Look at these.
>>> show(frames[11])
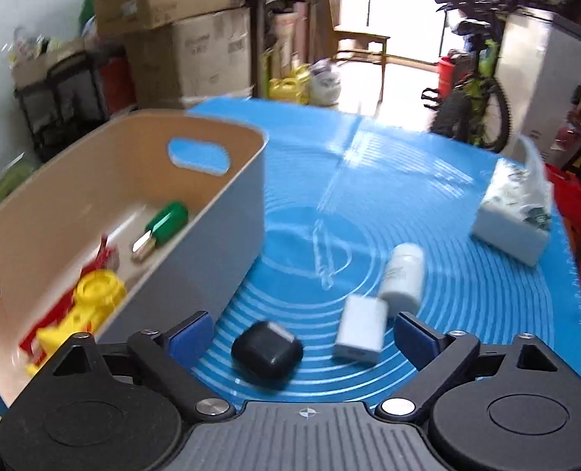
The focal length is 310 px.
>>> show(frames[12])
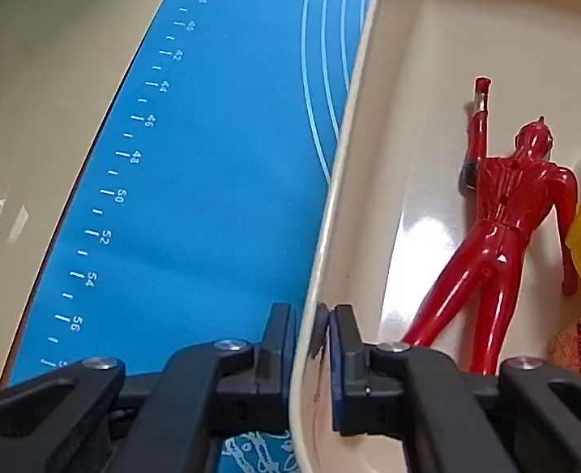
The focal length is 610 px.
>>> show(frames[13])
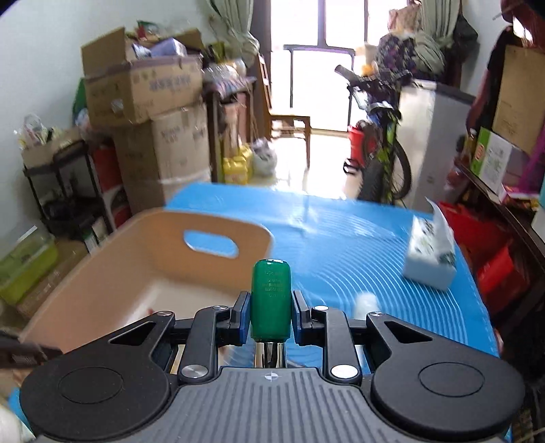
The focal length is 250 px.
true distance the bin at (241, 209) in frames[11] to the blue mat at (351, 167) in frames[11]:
24.6 centimetres
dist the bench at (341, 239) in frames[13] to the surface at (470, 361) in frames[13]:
45.2 centimetres
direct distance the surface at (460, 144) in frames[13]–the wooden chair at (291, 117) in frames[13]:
127.5 centimetres
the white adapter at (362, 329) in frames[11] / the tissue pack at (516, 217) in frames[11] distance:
21.7 centimetres
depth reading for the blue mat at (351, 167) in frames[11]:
43.3 centimetres
